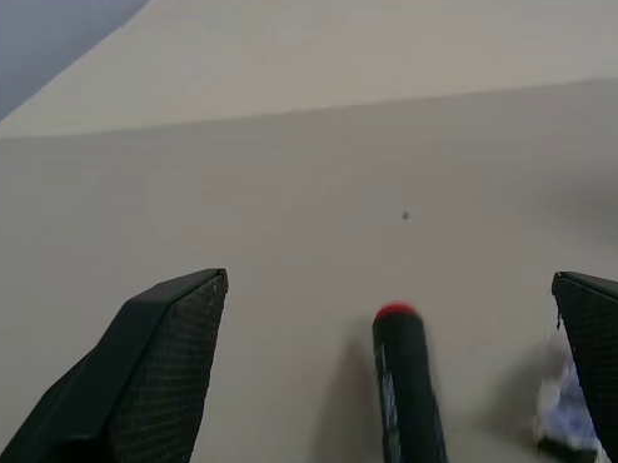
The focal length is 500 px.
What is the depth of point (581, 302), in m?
0.093
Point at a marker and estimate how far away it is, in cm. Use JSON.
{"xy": [409, 433], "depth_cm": 13.9}
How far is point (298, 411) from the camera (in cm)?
16.2
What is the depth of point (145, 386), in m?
0.065
